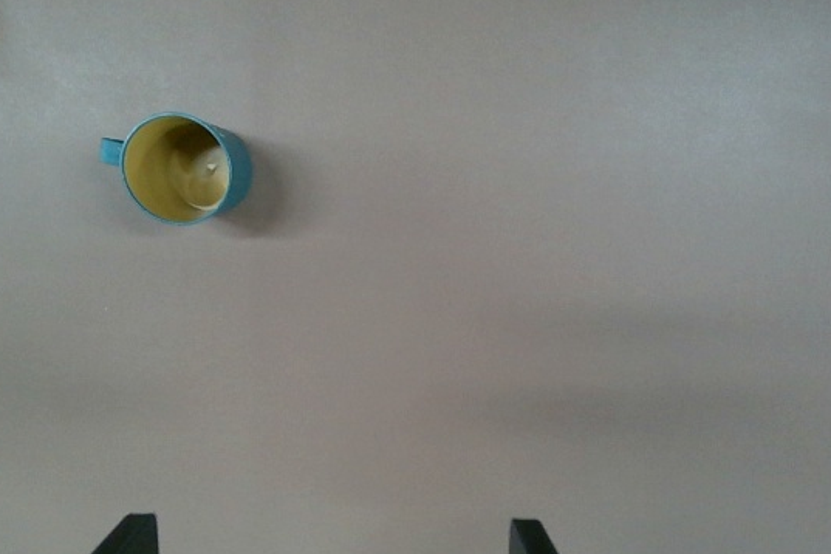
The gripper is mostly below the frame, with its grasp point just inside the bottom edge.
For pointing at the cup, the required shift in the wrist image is up.
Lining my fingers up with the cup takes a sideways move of 15.8 centimetres left.
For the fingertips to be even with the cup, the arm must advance 38.7 centimetres.
